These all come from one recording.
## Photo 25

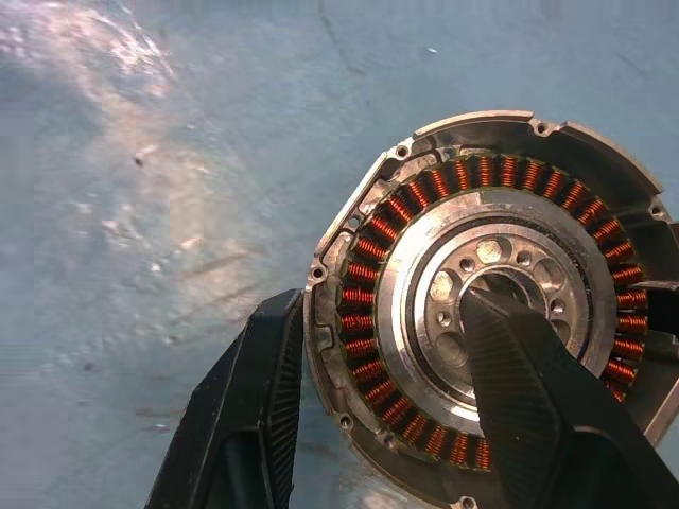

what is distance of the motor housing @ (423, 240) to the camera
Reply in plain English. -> That's 11.3 centimetres.
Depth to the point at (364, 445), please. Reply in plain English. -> Approximately 10.5 centimetres.
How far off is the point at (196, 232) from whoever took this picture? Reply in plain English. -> The camera is 12.5 centimetres from the point at (196, 232).
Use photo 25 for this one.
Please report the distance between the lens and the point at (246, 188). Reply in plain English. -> Depth: 13.1 centimetres.
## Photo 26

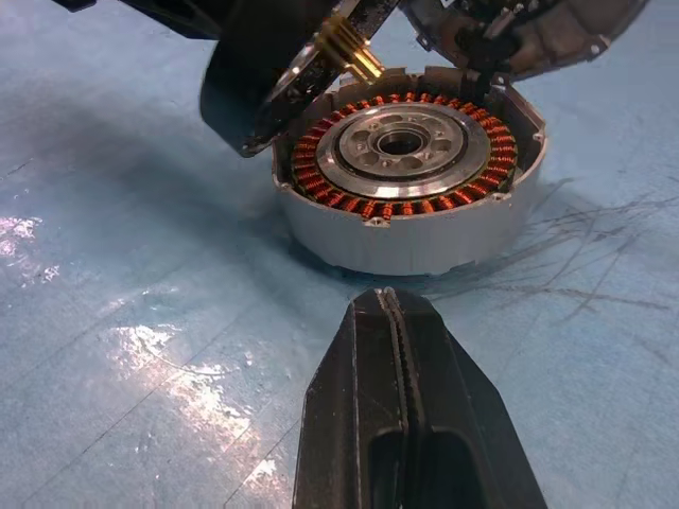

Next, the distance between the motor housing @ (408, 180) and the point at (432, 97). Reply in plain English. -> Straight line: 5.7 centimetres.
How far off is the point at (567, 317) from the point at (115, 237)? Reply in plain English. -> I'd say 16.6 centimetres.
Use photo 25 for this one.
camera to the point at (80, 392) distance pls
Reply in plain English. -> Roughly 11.3 centimetres from the viewpoint.
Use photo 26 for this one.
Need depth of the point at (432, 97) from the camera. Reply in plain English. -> Somewhere near 17.6 centimetres.
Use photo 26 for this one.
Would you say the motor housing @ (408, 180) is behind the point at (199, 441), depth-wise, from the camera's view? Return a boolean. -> true
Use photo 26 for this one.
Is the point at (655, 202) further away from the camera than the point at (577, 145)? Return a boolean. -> false
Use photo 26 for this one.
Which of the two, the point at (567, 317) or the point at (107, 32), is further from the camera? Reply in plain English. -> The point at (107, 32), it's more distant.
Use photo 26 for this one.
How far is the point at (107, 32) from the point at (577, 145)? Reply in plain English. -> Around 32.3 centimetres, point to point.
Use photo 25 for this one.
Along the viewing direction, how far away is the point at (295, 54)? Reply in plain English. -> 14.3 centimetres from the camera.
